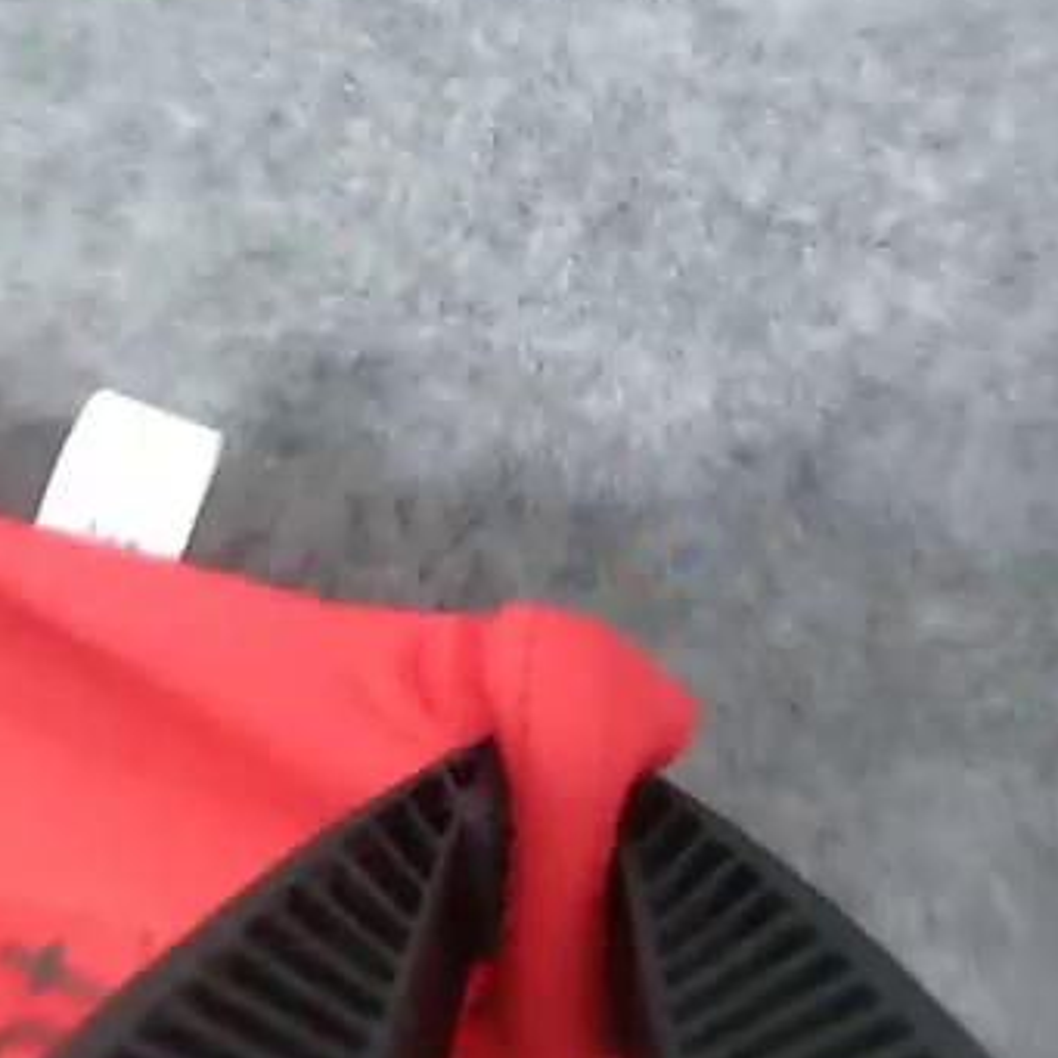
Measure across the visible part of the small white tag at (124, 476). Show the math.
True size ≈ 1.7 cm
Endpoints: (61, 452), (200, 506)
Apparent size = √((200 - 61)² + (506 - 452)²) = 149 px
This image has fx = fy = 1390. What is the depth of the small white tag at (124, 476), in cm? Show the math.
Depth = focal length · true size / apparent size = 1390 · 1.7 / 149 = 15.9 cm
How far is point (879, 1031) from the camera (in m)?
0.094
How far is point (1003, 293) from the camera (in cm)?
17.8
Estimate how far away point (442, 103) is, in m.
0.168
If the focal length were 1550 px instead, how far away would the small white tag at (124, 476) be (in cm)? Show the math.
Depth = focal length · true size / apparent size = 1550 · 1.7 / 149 = 17.7 cm
